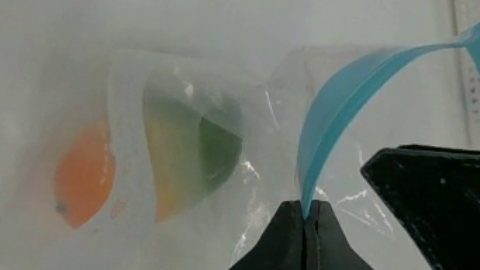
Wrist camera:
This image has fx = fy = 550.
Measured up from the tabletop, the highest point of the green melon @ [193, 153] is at 0.015 m.
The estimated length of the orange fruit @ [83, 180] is 0.046 m.
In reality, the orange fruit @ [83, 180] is 0.032 m wide.
